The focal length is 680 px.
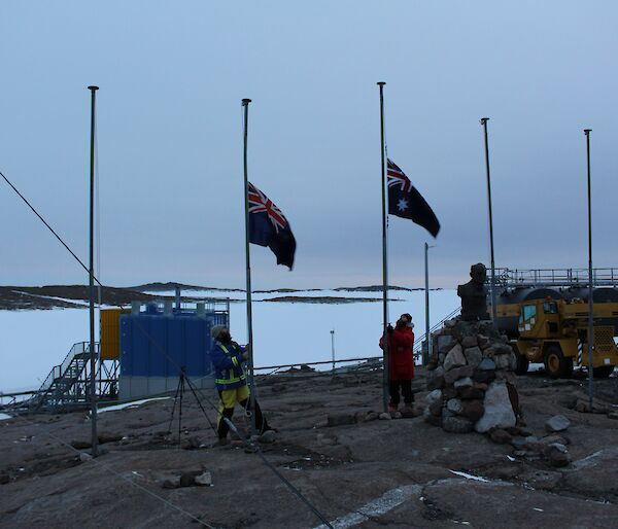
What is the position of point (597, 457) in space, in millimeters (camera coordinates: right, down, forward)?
(4201, 2808, 9914)

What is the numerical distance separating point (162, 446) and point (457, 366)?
533cm

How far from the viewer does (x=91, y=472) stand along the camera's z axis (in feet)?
31.3

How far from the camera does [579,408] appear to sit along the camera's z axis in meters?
13.5

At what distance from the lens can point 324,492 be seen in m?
8.09

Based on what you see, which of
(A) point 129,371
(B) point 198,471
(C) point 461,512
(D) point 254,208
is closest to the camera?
(C) point 461,512

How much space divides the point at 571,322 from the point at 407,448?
11670 mm

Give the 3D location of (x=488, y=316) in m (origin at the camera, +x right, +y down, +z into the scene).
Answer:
(3.19, 0.92, 12.10)

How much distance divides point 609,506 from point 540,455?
2266 mm

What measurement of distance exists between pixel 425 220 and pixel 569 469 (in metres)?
5.03

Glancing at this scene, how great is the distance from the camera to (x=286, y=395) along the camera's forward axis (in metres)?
20.0

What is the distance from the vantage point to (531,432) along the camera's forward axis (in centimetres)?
1105

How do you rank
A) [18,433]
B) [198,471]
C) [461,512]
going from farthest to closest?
[18,433], [198,471], [461,512]

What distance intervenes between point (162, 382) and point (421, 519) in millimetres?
18550

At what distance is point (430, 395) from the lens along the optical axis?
11.6m

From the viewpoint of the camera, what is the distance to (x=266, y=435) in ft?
36.7

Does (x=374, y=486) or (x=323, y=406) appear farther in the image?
(x=323, y=406)

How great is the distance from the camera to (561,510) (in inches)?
295

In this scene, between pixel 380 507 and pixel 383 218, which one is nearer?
pixel 380 507

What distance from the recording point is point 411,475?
8.76 meters

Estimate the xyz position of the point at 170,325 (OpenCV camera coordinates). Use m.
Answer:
(-5.05, 2.23, 24.86)

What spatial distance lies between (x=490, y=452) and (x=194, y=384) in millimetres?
15295
